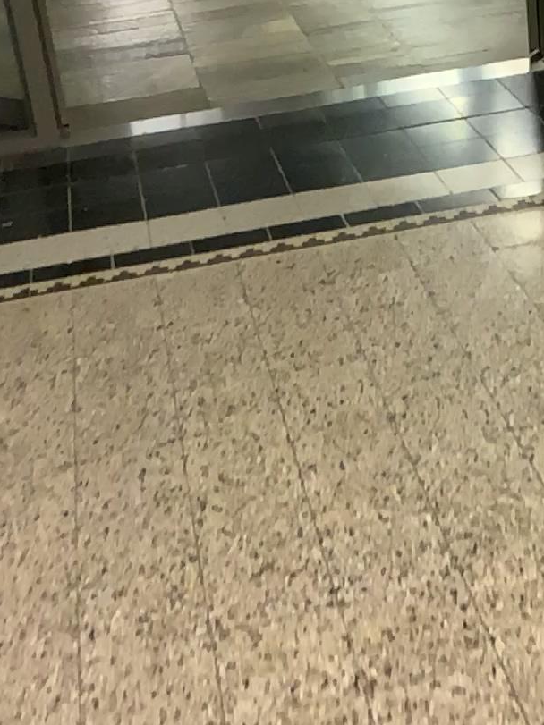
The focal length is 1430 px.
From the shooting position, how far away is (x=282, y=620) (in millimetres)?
2249

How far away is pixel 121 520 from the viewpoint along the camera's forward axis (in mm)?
2578

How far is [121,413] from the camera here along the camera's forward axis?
295cm

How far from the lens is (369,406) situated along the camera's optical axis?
2.83 metres

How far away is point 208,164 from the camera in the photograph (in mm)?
4211

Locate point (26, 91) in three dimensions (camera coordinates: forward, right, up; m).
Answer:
(4.51, -0.78, 0.86)

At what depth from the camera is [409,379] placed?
2.90 metres

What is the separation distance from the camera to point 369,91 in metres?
4.63

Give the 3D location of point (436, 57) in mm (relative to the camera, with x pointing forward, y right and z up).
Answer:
(4865, 569, 1058)

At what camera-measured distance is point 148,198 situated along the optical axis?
160 inches

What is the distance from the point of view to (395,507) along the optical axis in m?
2.49
